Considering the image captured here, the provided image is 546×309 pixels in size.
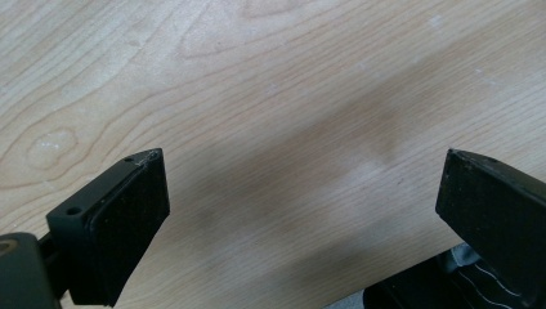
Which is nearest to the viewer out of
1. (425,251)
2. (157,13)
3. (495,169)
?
(495,169)

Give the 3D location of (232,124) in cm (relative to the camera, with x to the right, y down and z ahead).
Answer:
(-1.6, -1.2, 11.1)

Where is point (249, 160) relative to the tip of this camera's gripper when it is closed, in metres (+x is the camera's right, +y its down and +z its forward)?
(-0.020, 0.000, 0.004)

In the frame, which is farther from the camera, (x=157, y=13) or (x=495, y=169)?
(x=157, y=13)

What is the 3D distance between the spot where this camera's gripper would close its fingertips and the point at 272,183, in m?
0.016

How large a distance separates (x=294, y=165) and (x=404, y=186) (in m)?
0.048

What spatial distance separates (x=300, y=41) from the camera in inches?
4.05

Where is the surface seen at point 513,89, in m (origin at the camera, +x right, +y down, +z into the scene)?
(0.092, -0.025, 0.107)

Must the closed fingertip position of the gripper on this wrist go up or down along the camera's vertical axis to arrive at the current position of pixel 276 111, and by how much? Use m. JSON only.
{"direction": "up", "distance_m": 0.019}

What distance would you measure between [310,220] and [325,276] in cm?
3.0

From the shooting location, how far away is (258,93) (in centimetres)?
10.8

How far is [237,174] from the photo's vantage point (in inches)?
4.61

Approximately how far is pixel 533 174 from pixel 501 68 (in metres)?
0.048

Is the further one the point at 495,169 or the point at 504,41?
the point at 504,41

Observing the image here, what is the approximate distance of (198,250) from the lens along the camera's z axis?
0.128 meters

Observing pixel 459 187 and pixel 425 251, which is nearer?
pixel 459 187

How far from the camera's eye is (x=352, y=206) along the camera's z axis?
121 millimetres

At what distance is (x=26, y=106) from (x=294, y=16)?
0.110 meters

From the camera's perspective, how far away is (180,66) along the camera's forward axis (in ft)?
0.346

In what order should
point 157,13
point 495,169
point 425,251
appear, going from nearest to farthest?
1. point 495,169
2. point 157,13
3. point 425,251

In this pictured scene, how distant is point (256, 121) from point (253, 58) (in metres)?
0.024

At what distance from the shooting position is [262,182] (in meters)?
0.118

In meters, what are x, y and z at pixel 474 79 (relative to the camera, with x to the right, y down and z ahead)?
(0.077, -0.029, 0.106)

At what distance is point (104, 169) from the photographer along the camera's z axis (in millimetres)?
115

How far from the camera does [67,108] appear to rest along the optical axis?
11.0 centimetres

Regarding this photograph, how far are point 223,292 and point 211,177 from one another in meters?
0.060

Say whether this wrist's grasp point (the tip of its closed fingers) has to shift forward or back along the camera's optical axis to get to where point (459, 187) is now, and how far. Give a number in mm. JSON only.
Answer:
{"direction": "back", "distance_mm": 30}
